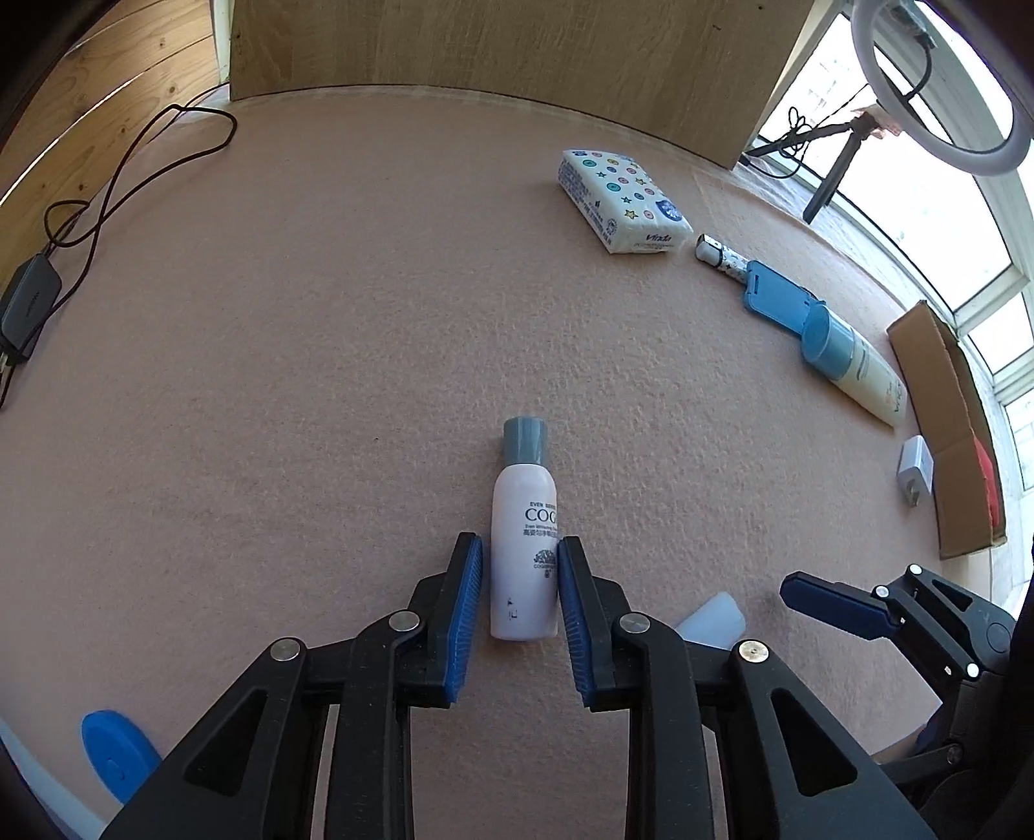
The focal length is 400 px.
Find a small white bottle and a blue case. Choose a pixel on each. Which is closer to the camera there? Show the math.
Small white bottle: at (525, 535), depth ≈ 11.5 cm
Blue case: at (777, 298), depth ≈ 20.8 cm
Comparison: 11.5 < 20.8
Closer: small white bottle
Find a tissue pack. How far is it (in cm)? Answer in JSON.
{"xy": [626, 208], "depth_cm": 17.6}
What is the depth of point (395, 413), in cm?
14.0
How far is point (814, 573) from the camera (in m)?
0.155
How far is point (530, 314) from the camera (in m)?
0.169
